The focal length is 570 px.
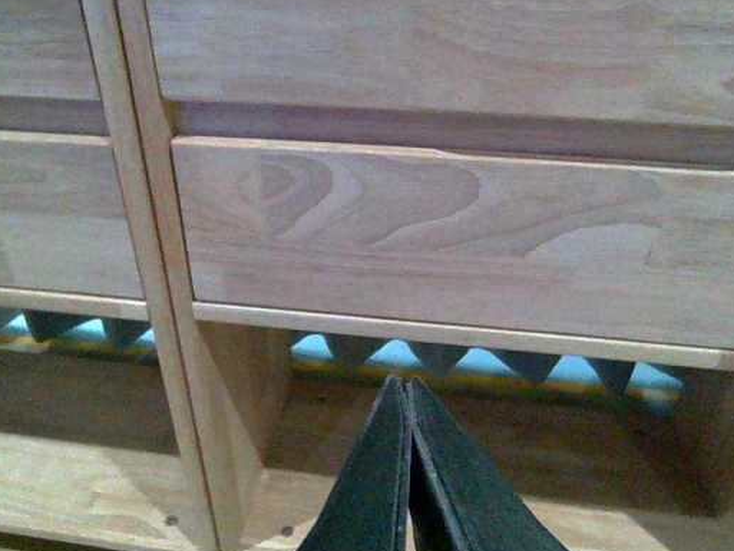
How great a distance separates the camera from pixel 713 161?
34.4 centimetres

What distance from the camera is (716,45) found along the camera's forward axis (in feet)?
0.99

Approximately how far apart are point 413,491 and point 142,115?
0.34m

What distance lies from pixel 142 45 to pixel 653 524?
2.327ft

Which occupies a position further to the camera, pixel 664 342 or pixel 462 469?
pixel 664 342

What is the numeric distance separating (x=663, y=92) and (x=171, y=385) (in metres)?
0.43

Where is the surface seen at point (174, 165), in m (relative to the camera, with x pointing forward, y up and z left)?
(0.383, 0.074, 0.131)

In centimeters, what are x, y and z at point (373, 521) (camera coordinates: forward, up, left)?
(6.6, -2.8, -0.1)

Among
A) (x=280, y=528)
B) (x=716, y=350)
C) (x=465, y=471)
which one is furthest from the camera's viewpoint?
(x=280, y=528)

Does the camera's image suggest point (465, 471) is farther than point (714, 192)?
No

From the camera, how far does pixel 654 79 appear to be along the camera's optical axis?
31.4 cm

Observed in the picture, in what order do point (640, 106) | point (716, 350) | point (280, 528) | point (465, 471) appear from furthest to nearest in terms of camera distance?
point (280, 528), point (716, 350), point (640, 106), point (465, 471)

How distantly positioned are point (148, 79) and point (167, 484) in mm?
524

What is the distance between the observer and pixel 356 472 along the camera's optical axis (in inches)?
2.91

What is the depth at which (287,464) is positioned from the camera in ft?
2.38

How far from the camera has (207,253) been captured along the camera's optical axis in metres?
0.42

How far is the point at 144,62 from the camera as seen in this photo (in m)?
0.34

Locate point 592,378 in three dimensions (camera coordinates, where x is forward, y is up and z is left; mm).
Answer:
(872, -155, -342)

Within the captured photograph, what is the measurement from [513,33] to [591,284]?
17.5 cm

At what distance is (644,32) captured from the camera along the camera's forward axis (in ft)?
0.99

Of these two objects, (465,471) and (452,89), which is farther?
(452,89)

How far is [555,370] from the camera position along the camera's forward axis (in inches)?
34.86

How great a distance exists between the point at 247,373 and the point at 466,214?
35.1cm
